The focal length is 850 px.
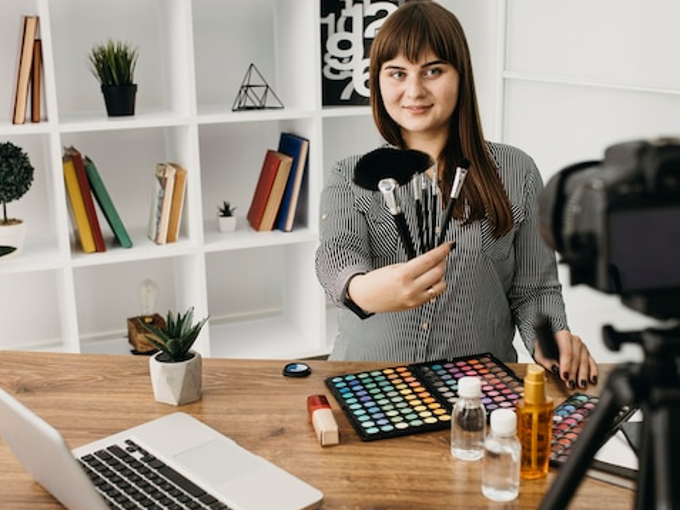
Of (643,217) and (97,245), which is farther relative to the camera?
(97,245)

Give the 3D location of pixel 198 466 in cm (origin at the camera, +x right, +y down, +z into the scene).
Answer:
(-20, 31, 123)

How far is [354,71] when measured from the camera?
3.18 m

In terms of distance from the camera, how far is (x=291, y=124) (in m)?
3.31

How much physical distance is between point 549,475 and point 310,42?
218cm

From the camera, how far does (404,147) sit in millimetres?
1903

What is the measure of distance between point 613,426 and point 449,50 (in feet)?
2.89

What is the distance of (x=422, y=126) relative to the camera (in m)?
1.81

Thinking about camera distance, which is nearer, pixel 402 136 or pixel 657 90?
pixel 402 136

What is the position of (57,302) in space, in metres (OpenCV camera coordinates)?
(-1.13, 0.19, 3.44)

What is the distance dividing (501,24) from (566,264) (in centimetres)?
262

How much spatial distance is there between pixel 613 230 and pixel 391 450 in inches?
26.4

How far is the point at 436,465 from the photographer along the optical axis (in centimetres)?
125

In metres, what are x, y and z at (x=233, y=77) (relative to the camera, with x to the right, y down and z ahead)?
(-0.43, -0.71, 3.42)

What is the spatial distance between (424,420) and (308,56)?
2.01m

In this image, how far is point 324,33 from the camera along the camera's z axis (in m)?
3.11

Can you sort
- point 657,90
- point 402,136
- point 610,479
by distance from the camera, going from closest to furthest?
point 610,479, point 402,136, point 657,90

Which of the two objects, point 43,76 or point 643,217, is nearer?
point 643,217

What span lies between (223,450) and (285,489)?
0.51ft

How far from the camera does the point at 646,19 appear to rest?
98.0 inches

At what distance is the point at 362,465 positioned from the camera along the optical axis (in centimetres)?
125

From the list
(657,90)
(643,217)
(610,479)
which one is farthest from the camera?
(657,90)

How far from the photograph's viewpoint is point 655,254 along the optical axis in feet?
2.35
